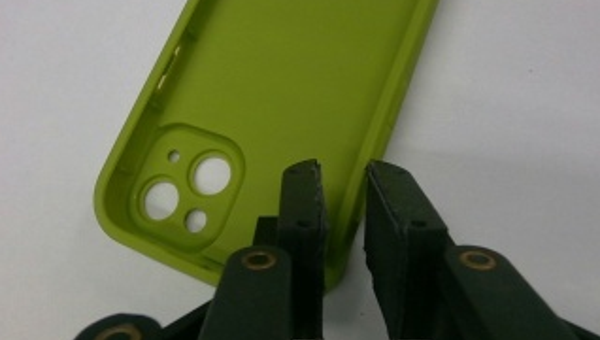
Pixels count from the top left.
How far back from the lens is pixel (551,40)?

11.9 centimetres

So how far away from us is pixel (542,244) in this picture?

10.6 centimetres

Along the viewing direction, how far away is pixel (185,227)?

12.7 centimetres

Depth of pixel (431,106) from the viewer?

12.1 centimetres

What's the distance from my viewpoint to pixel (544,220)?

10.7 centimetres

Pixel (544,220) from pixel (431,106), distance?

4.4 centimetres

